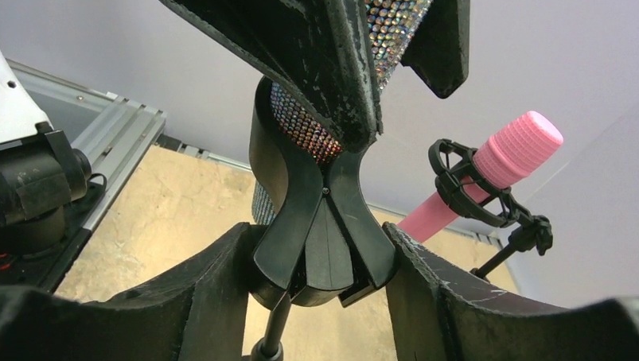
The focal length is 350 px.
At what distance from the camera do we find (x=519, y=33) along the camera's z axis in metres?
0.52

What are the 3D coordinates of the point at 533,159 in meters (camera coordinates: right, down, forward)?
(0.169, -0.017, 0.270)

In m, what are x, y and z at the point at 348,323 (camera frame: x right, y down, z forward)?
(0.039, 0.193, 0.460)

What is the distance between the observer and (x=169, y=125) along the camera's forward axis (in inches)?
24.88

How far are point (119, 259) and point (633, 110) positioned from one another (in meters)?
0.82

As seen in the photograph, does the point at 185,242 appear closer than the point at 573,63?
Yes

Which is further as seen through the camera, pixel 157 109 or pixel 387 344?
pixel 157 109

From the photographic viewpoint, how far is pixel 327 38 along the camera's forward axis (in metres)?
0.08

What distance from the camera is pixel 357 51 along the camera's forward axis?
0.265 feet

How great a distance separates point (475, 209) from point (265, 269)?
243 mm

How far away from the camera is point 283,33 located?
93mm

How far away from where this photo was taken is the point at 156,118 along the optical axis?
61.1 centimetres

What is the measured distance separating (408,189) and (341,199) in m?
0.62

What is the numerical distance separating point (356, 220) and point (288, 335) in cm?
35.0

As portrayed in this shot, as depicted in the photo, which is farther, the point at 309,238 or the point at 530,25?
the point at 530,25

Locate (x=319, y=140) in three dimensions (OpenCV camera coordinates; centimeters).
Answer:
(0.0, -1.4, 12.2)

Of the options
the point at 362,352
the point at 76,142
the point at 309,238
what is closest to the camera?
the point at 309,238

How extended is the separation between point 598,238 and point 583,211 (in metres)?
0.06

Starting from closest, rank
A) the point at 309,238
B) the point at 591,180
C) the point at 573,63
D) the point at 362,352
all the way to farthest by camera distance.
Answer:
the point at 309,238
the point at 362,352
the point at 573,63
the point at 591,180

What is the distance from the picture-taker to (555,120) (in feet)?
2.00

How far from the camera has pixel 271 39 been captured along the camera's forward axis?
0.10 metres

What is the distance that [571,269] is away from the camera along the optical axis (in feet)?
1.95

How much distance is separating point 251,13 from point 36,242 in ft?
1.26
